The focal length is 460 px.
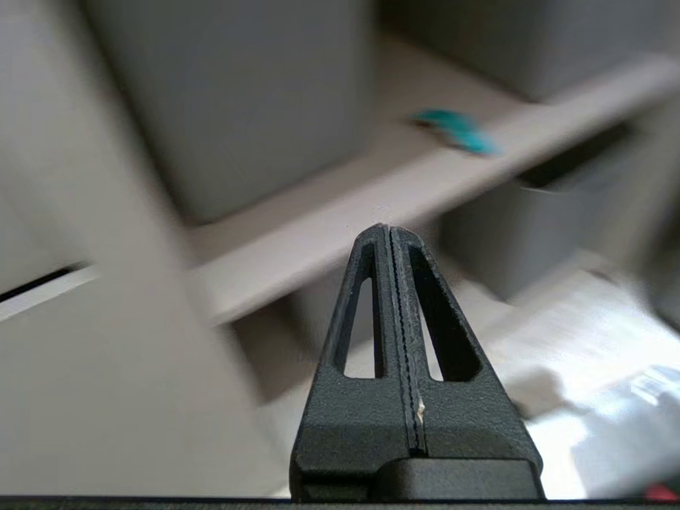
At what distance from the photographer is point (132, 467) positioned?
46.3 cm

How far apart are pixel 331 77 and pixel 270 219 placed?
0.157 meters

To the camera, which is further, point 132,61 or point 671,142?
point 671,142

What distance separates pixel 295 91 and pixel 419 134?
0.198 metres

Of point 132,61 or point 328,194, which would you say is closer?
point 132,61

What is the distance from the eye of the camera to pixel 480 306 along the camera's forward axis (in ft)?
2.889

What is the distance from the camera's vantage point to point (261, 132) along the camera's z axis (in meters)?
0.449

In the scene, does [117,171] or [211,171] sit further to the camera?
[211,171]

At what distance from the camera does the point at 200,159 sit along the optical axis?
43.0 centimetres

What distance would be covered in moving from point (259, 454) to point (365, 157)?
1.319ft

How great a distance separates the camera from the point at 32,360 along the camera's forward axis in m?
0.318

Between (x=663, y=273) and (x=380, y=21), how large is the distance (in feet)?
2.222

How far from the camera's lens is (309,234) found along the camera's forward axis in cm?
47.8

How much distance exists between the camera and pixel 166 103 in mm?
379

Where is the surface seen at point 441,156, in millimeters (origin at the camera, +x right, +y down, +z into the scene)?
(121, -118, 550)

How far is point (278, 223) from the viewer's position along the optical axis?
0.490m

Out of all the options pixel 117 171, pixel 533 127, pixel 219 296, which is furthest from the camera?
pixel 533 127

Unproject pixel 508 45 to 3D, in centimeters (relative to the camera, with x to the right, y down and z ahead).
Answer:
(21.5, -26.8, 58.5)

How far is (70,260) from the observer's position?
0.297 meters

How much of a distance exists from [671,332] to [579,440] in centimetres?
51.3

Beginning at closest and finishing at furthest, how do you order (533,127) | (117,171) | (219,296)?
(117,171), (219,296), (533,127)

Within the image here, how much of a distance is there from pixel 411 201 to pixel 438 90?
0.751 ft

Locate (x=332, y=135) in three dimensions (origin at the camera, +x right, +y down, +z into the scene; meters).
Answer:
(-0.008, -0.131, 0.506)
